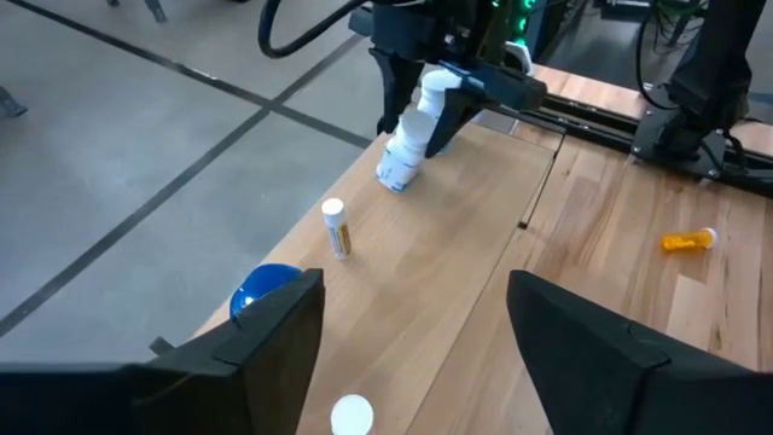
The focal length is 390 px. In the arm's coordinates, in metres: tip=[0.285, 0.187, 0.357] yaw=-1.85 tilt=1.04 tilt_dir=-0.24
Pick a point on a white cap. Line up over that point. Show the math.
White cap: at (353, 410)
Going straight down, the gripper lands: below the image
Error right in the image: about -0.043 m
Error up in the image: about 0.008 m
Image right, in the arm's axes = (cos(yaw), sin(yaw)) = (cos(-1.85), sin(-1.85)) = (-0.276, -0.961)
Image up, in the arm's axes = (-sin(yaw), cos(yaw)) = (0.961, -0.276)
Move = error right * image right + error up * image up = -0.043 * (-0.276, -0.961) + 0.008 * (0.961, -0.276) = (0.020, 0.039) m
New position = tip + move = (0.285, 0.187) + (0.020, 0.039) = (0.305, 0.226) m
Length of the move = sqrt(0.020^2 + 0.039^2) = 0.044 m
Lined up to begin with (within 0.02 m)? 0.044 >= 0.02, so no
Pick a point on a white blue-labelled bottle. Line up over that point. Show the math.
White blue-labelled bottle: at (401, 158)
Going straight down, the gripper lands: below the image
Error right in the image: about -0.010 m
Error up in the image: about 0.251 m
Image right, in the arm's axes = (cos(yaw), sin(yaw)) = (cos(-1.85), sin(-1.85)) = (-0.276, -0.961)
Image up, in the arm's axes = (-sin(yaw), cos(yaw)) = (0.961, -0.276)
Move = error right * image right + error up * image up = -0.010 * (-0.276, -0.961) + 0.251 * (0.961, -0.276) = (0.244, -0.060) m
New position = tip + move = (0.285, 0.187) + (0.244, -0.060) = (0.529, 0.127) m
Length of the move = sqrt(0.244^2 + (-0.060)^2) = 0.251 m
Lined up to begin with (within 0.02 m)? 0.251 >= 0.02, so no
